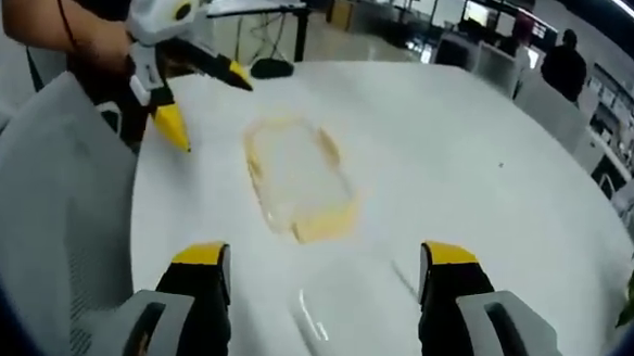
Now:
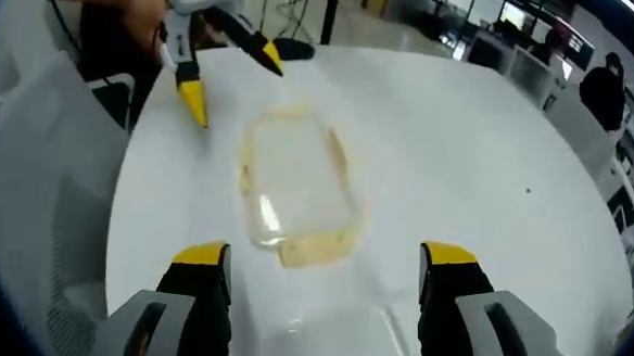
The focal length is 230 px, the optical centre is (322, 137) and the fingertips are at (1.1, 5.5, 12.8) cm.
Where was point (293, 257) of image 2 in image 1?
[305, 233]
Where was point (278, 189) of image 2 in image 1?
[283, 181]
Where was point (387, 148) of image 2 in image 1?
[371, 142]
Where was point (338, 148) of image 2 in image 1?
[329, 145]
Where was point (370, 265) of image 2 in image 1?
[371, 235]
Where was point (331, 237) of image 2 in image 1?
[333, 216]
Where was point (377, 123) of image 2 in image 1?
[359, 123]
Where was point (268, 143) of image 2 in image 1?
[268, 146]
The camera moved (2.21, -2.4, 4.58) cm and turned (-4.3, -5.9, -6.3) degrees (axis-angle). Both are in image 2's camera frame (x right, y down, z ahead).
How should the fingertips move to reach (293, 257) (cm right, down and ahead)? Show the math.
Same point in image 1: (305, 233)
Lens distortion: too large to triangulate
Depth by eye ≈ 17.8 cm
Right of the camera ≈ -2.5 cm
Down from the camera ≈ 10.4 cm
Offset = (right, down, depth) − fingertips = (-2.5, 10.4, 17.8) − (1.1, 5.5, 12.8) = (-3.6, 4.9, 5.0) cm
Between the fingers? no
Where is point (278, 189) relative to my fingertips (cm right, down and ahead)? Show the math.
Same point in image 1: (283, 181)
Lens distortion: small
With the camera's turn undone = (283, 181) rotated by (4.3, 5.9, 6.3) degrees = (304, 160)
Parallax in y = 160 − 189 = -29 px
Pixels from centre = 160 − 137 = 23 px
Depth = (focal length × move down − pixels from centre × move ahead) / parallax = (230 × (-2.4) − 23 × 4.58) / (-29) = (-552 − 105.34) / (-29) = -657.34 / (-29) = 22.7 cm
Right of the camera ≈ -4.5 cm
Down from the camera ≈ 5.3 cm
Offset = (right, down, depth) − fingertips = (-4.5, 5.3, 22.7) − (1.1, 5.5, 12.8) = (-5.6, -0.2, 9.9) cm
Between the fingers? no
